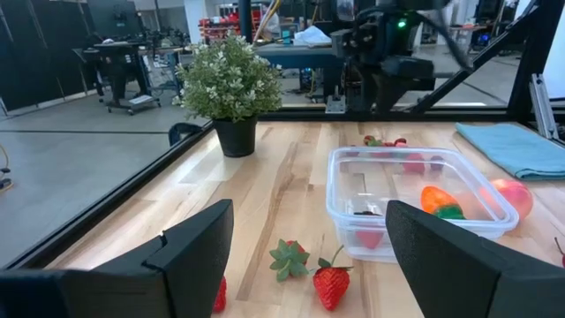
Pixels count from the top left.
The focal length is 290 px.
Which way would a fan aimed from the strawberry near column 330, row 279 at the potted plant push the air, left or right as seen by the camera?
A) right
B) left

B)

With y growing downward, would a filter keeping objects whose y is greater than the y of the strawberry near column 330, row 279 keep the potted plant?
A) yes
B) no

B)

To close the sideways distance to the potted plant, should the arm shift right or left as seen by the wrist camera?
A) right
B) left

B)

If the rule is 'grab the strawberry near column 330, row 279 unless it is farther from the camera than the potted plant', should the strawberry near column 330, row 279 be grabbed?
A) no
B) yes

B)

Reading the image from its top edge downward, does the strawberry near column 330, row 279 come before the potted plant?
A) yes
B) no

B)

